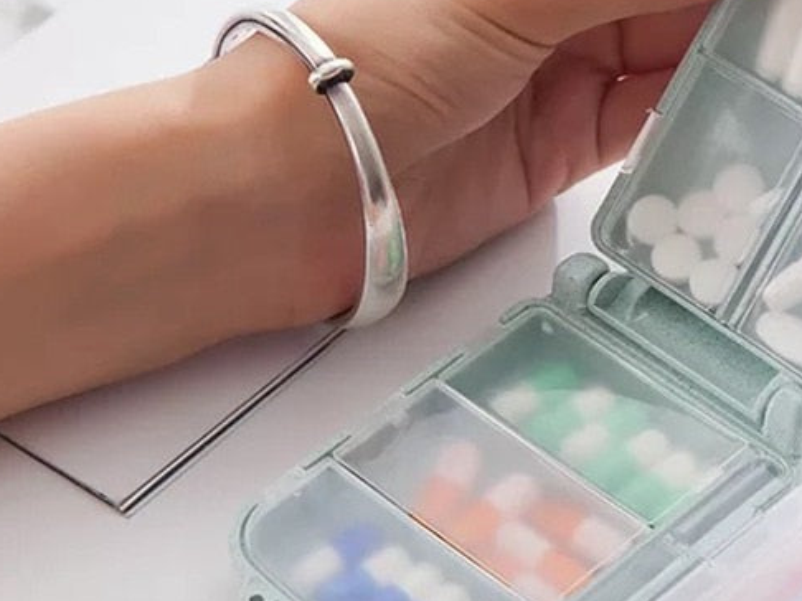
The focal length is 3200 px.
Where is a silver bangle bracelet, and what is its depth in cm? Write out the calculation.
Position in the image: (360, 151)
Edge pixels: (281, 12), (396, 306)
Size in the image = sqrt((396 - 281)^2 + (306 - 12)^2) = 316 px
Real size ≈ 5.5 cm
Depth = focal length * real size / size in the image = 3200 * 5.5 / 316 = 55.7 cm
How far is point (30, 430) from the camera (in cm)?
57.0
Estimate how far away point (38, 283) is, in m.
0.558
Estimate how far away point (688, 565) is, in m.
0.538
